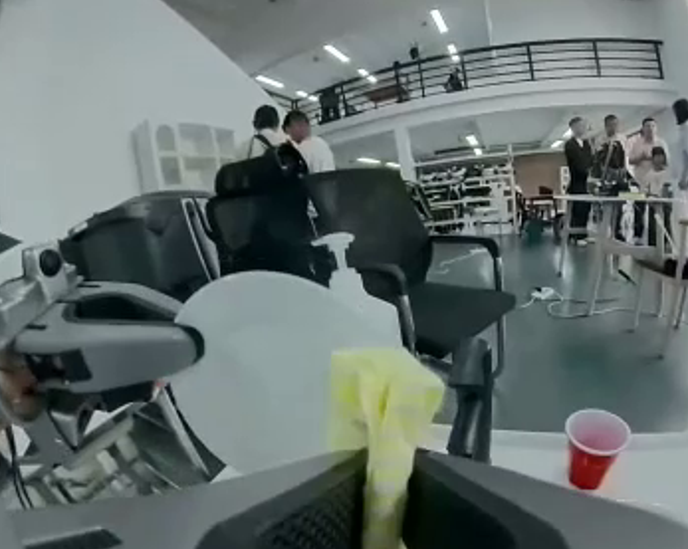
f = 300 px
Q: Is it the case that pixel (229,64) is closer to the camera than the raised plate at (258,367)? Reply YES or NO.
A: NO
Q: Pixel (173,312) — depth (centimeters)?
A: Close to 17.7 centimeters.
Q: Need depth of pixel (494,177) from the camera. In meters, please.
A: Approximately 4.866 meters.
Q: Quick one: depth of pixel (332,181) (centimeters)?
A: It's roughly 114.6 centimeters from the lens.
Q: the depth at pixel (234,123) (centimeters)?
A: The depth is 316.4 centimeters.
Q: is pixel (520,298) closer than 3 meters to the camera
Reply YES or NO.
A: YES
